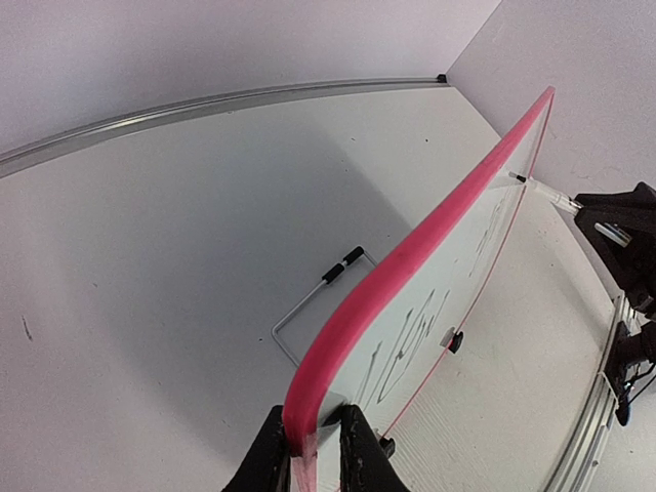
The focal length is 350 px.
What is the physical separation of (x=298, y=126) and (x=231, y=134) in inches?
4.21

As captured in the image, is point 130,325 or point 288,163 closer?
point 130,325

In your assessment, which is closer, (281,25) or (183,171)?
(183,171)

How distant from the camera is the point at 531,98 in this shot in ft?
2.316

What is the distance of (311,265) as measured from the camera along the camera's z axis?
0.387 meters

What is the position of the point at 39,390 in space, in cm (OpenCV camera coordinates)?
(-24.5, 13.2, 21.8)

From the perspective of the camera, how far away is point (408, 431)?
0.328 metres

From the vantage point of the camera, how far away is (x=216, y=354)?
0.989 feet

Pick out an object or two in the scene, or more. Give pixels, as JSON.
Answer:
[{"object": "thin wire stand", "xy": [299, 305]}]

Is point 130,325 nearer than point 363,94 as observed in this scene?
Yes

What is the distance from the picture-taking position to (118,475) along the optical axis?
0.698 feet

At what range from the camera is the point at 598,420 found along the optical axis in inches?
16.73

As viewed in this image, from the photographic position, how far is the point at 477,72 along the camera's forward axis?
0.795 m

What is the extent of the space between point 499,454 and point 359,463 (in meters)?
0.429

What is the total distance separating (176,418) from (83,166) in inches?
11.62

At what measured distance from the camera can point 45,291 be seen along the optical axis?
0.854 feet

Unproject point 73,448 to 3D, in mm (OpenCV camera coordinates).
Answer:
(-208, 177, 207)

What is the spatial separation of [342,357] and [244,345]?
0.885 ft
